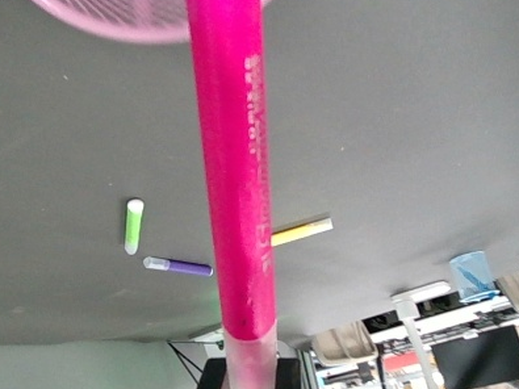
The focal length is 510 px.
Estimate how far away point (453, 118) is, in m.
0.495
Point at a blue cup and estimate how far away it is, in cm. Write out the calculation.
Position in the image: (471, 271)
Edge pixels: (454, 283), (489, 271)
Size in the image = sqrt((489 - 454)^2 + (283 - 271)^2) = 37 px
Real size: about 8.4 cm
Distance from the camera = focal length * real size / size in the image = 510 * 8.4 / 37 = 115.8 cm
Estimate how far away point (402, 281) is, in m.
1.236
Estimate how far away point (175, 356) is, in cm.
129.0
